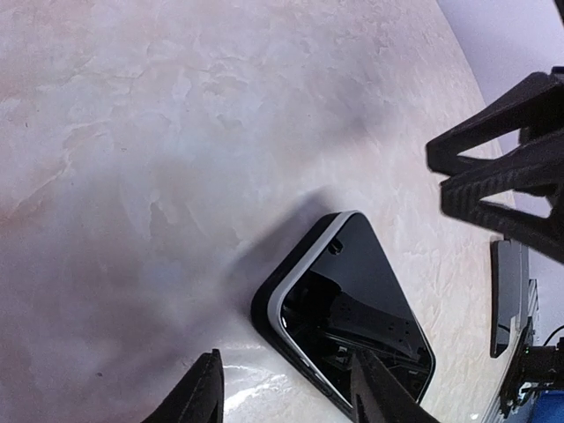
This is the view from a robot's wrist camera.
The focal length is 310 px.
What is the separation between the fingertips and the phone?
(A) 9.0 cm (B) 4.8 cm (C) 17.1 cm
B
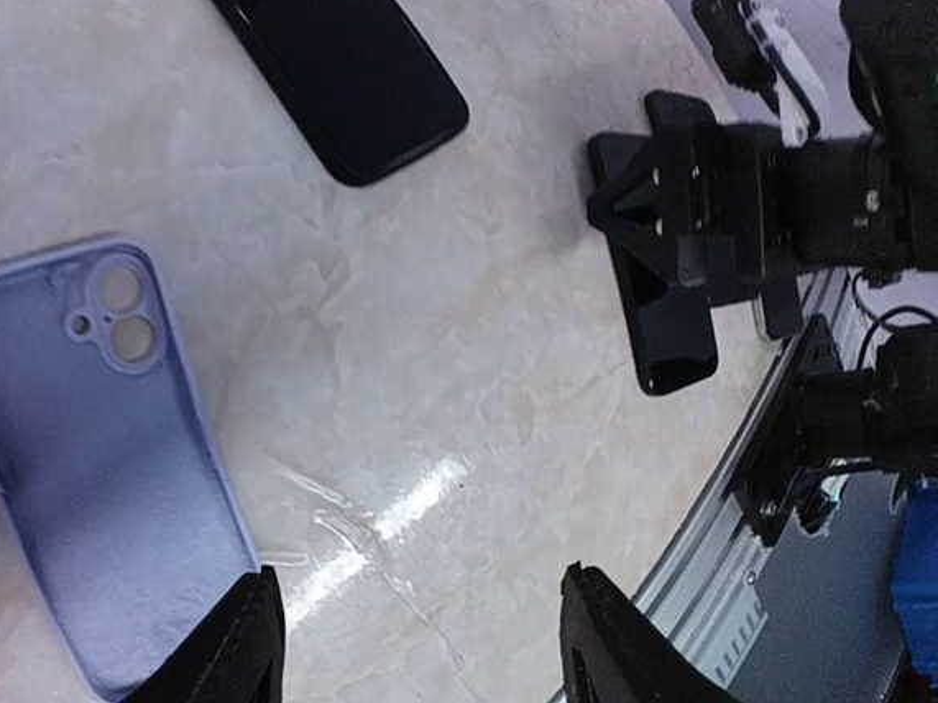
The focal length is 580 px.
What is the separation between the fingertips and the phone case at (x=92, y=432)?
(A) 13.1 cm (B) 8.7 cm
A
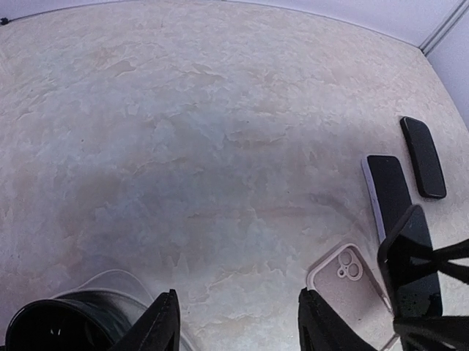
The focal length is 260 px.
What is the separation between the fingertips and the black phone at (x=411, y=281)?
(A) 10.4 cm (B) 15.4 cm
B
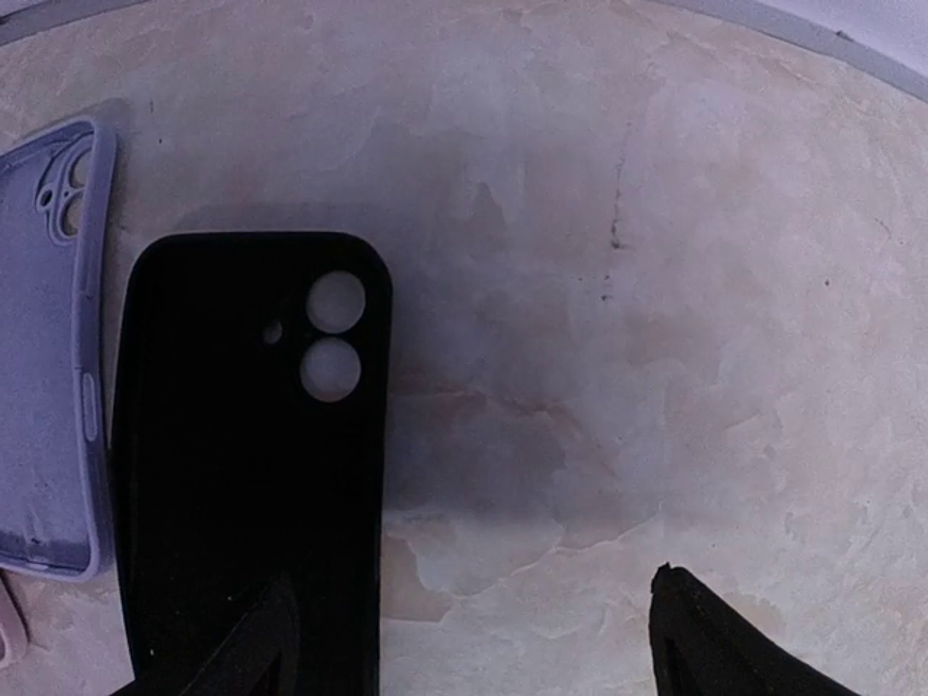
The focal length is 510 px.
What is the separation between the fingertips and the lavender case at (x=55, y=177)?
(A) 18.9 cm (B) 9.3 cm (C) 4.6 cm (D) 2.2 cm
A
